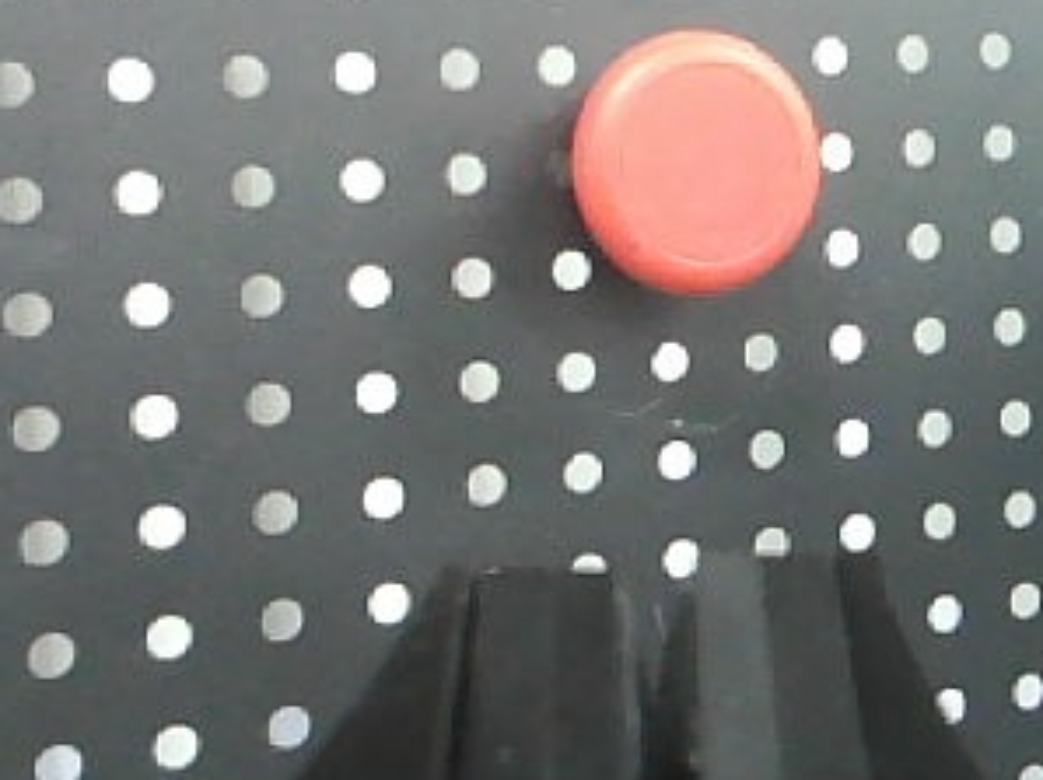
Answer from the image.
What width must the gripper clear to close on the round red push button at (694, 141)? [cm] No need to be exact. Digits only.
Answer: 4
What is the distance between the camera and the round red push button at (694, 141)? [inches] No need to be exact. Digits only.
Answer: 10
